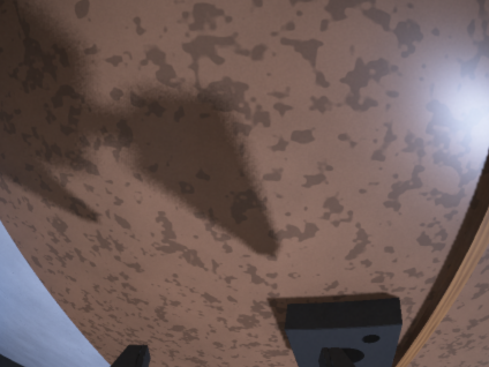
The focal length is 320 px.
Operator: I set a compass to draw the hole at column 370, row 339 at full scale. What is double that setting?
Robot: 1.0cm.
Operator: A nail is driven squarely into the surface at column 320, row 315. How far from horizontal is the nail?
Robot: 0 deg.
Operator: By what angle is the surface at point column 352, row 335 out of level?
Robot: 0 deg.
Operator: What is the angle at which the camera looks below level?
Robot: 52 deg.
